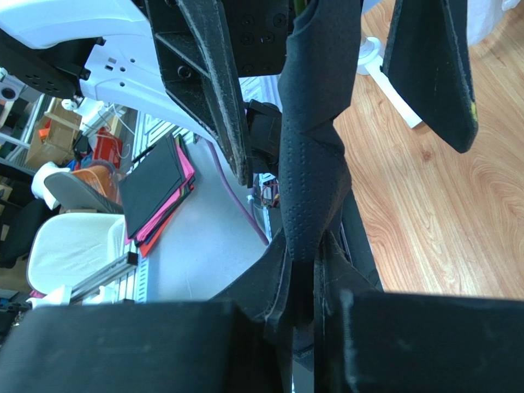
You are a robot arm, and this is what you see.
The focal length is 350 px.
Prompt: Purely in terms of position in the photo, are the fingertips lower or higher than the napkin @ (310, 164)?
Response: lower

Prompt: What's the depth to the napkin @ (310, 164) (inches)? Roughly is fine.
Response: 4 inches

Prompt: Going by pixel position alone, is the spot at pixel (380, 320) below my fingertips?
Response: yes

